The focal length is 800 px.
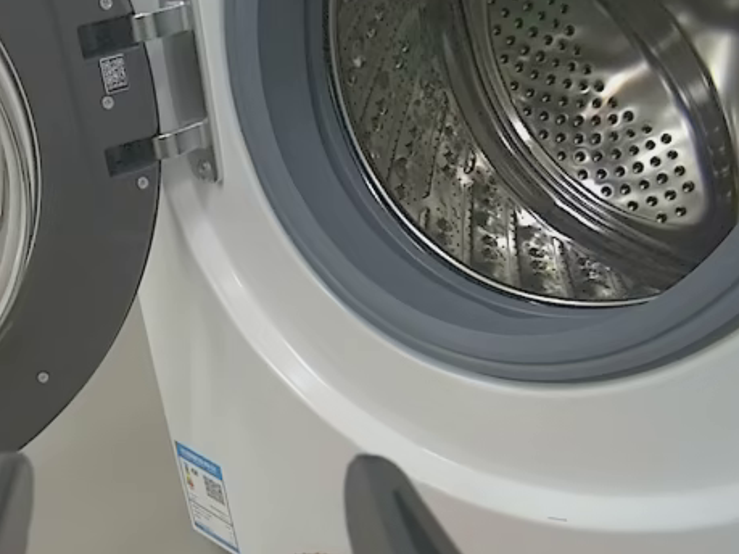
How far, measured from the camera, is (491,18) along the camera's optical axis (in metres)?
0.827

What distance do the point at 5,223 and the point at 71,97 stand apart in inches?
3.46

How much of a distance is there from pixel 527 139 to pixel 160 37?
16.60 inches

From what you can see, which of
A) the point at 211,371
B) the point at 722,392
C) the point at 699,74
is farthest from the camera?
the point at 699,74

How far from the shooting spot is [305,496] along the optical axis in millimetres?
610

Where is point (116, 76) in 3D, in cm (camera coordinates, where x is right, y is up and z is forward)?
(-15.9, 12.8, 50.4)

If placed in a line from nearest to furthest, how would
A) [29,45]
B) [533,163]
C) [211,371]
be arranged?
[29,45] → [211,371] → [533,163]

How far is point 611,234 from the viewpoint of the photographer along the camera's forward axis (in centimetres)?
81.0

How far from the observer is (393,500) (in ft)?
0.329

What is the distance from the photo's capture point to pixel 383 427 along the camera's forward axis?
0.550 metres

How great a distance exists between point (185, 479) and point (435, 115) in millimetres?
408

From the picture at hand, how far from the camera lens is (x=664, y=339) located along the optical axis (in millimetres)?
411

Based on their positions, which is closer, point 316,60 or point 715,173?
point 316,60

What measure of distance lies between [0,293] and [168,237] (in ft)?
0.502

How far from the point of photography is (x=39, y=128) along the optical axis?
18.77 inches

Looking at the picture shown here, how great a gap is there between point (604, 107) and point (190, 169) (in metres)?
0.386

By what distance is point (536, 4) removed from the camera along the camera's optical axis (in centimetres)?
79.4

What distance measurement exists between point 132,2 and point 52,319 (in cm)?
21.3

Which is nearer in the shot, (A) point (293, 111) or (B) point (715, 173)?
(A) point (293, 111)

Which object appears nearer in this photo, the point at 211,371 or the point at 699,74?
the point at 211,371

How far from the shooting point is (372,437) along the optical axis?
1.790 ft

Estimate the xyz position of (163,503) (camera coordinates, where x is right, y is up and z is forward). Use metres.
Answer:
(-0.227, -0.250, 0.849)

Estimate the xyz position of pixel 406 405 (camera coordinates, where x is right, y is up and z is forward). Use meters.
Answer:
(0.022, -0.082, 0.533)
